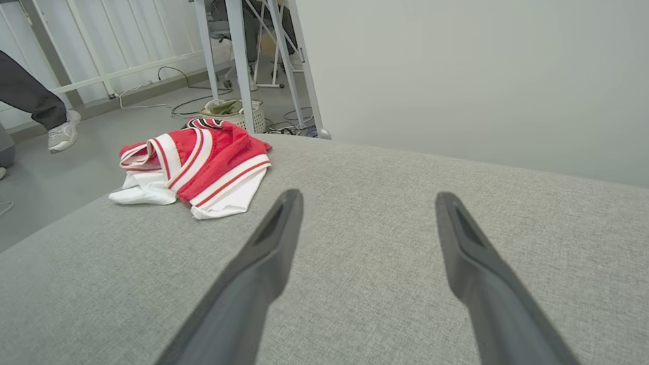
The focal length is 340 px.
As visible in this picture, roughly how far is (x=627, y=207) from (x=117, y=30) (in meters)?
3.126

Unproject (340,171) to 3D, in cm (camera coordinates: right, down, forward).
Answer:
(2.1, -1.4, 41.4)

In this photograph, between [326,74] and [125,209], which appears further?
[326,74]

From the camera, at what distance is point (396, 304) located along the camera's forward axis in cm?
22.8

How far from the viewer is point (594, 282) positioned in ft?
0.675

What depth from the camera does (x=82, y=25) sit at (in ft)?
7.740

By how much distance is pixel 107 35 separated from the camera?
8.220ft

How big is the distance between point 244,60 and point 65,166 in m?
1.268

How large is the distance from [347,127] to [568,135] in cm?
47.5

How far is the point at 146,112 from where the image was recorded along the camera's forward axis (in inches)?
98.07

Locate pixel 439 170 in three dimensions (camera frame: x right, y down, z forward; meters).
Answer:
(0.135, -0.014, 0.377)

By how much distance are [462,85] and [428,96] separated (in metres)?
0.072

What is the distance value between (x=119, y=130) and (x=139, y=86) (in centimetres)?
76.5

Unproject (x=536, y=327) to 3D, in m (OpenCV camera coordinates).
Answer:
(0.040, 0.027, 0.059)

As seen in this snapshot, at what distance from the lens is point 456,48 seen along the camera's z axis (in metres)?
0.536

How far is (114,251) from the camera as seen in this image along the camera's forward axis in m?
0.369

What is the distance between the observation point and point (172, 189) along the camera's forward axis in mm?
415

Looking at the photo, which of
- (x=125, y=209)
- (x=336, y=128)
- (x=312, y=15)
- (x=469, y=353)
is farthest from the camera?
(x=336, y=128)

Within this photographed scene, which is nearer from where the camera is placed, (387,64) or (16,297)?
(16,297)

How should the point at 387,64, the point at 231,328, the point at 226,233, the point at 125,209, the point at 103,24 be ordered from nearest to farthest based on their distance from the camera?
the point at 231,328
the point at 226,233
the point at 125,209
the point at 387,64
the point at 103,24

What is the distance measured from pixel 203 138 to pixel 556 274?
40.3 centimetres

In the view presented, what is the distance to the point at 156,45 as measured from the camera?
2.760 m

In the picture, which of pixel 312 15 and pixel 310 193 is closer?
pixel 310 193
